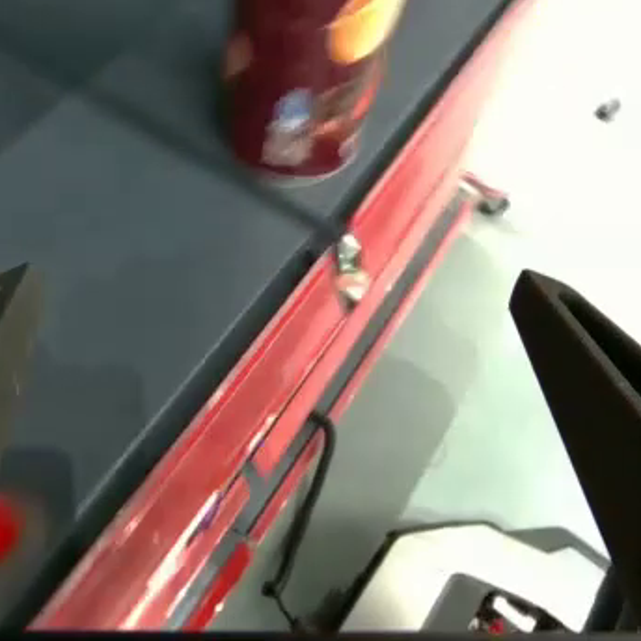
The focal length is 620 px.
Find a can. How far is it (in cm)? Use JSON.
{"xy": [315, 17], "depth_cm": 21.6}
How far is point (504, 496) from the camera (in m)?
1.157
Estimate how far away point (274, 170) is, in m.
0.279
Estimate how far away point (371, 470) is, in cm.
114.3
